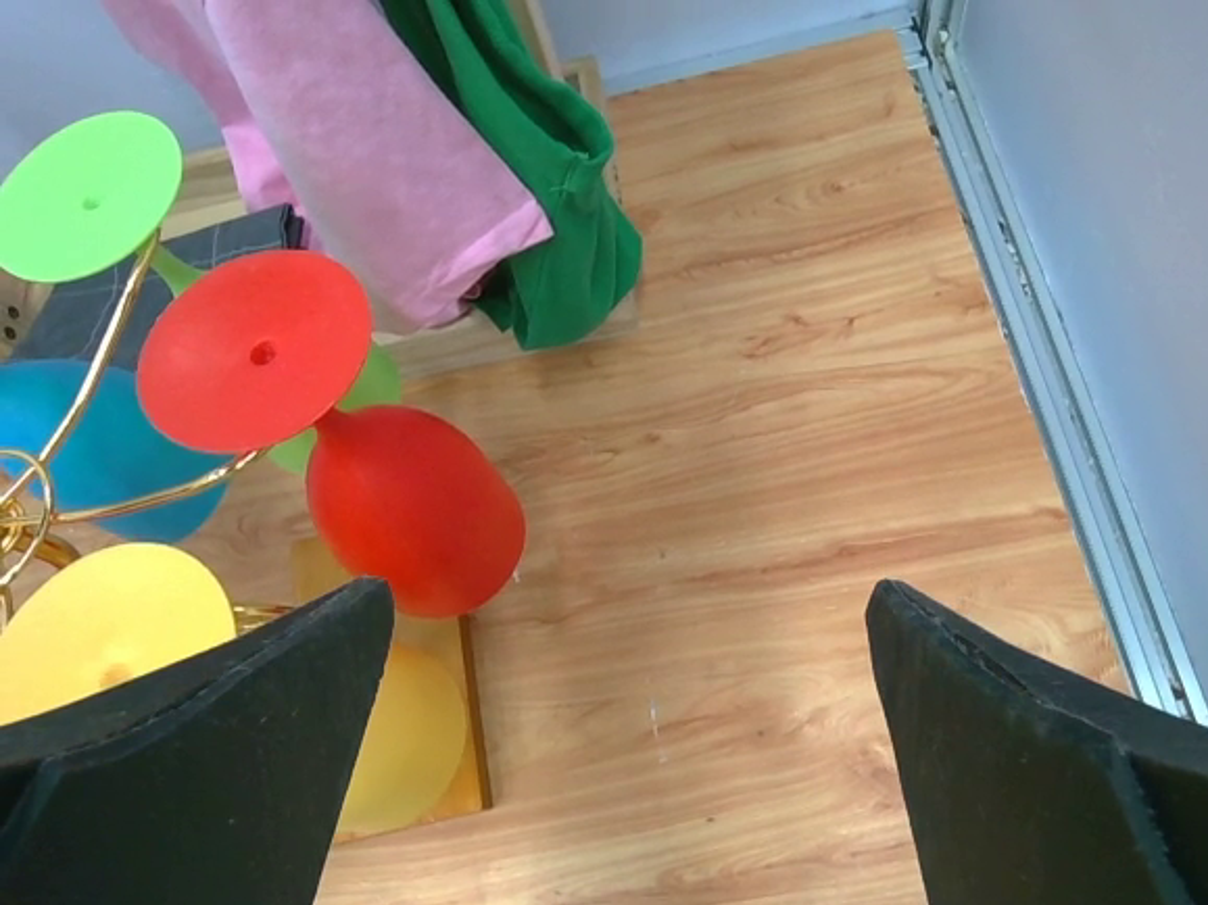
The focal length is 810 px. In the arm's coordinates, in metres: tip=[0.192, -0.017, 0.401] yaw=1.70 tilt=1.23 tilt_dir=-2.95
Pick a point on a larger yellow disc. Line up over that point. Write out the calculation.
Larger yellow disc: pixel (132, 609)
Where the gripper would land: (748, 739)
Gap right in the picture ≈ -0.152 m
Gap up in the picture ≈ 0.014 m
Picture right, in the arm's axes = (cos(yaw), sin(yaw)) = (cos(1.70), sin(1.70)) = (-0.129, 0.992)
Picture up, in the arm's axes = (-sin(yaw), cos(yaw)) = (-0.992, -0.129)
Move = gap right × picture right + gap up × picture up = -0.152 × (-0.129, 0.992) + 0.014 × (-0.992, -0.129) = (0.006, -0.153) m
Target = tip + move = (0.192, -0.017) + (0.006, -0.153) = (0.198, -0.170) m
Length of the move = √(0.006² + (-0.153)²) = 0.153 m
Lined up already (within 0.02 m)? 0.153 ≥ 0.02, so no
